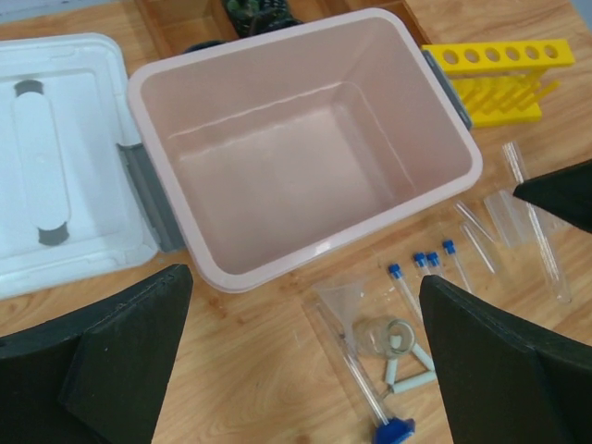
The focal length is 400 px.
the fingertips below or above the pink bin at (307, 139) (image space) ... below
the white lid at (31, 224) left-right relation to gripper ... left
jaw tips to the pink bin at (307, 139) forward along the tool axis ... 33.9 cm
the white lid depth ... 42.1 cm
